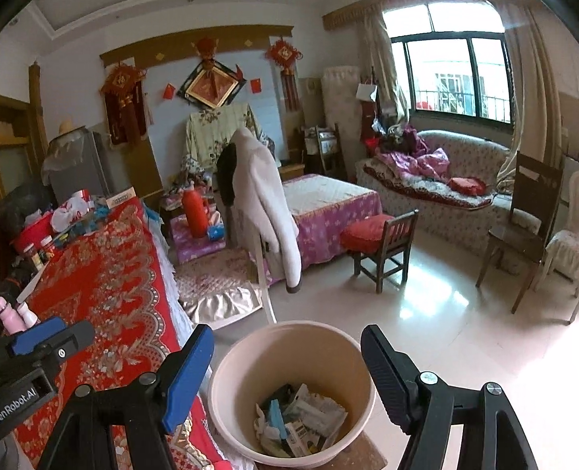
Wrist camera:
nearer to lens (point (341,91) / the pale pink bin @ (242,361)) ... the pale pink bin @ (242,361)
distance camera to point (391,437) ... 66 cm
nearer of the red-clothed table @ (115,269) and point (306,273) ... the red-clothed table @ (115,269)
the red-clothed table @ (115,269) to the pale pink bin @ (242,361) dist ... 54 cm
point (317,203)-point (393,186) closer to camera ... point (317,203)
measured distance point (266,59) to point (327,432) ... 371 cm
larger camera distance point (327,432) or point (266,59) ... point (266,59)
